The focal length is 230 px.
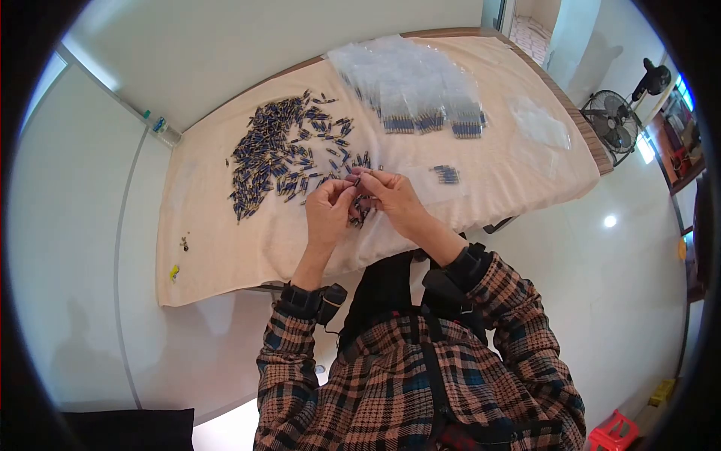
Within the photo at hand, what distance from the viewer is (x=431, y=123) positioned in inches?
17.14

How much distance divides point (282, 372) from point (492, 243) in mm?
1047

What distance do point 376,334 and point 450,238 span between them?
0.850 ft

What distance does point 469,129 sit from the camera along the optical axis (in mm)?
417

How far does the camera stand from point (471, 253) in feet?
0.989

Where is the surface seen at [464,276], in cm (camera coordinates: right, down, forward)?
(15.0, 6.7, 30.5)

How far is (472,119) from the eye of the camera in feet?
1.372

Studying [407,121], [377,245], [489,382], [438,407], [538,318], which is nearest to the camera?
[438,407]

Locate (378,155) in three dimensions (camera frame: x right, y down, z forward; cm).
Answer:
(3.6, -14.9, 44.5)

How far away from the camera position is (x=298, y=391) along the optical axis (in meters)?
0.255

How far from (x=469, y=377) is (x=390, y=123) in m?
0.478

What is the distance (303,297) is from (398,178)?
0.752ft

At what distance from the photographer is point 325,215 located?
323 mm

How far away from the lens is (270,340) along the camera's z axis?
321mm

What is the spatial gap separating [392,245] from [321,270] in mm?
142

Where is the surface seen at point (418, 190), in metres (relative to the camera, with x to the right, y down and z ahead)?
(0.106, -0.072, 0.413)

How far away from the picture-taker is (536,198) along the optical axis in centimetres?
35.9

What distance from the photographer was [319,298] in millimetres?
343

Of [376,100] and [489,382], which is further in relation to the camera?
[376,100]

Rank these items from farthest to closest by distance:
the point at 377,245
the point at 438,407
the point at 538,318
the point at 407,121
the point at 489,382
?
the point at 407,121 → the point at 377,245 → the point at 538,318 → the point at 489,382 → the point at 438,407

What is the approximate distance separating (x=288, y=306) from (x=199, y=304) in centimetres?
65.5

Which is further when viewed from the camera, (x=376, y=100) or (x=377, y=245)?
(x=376, y=100)
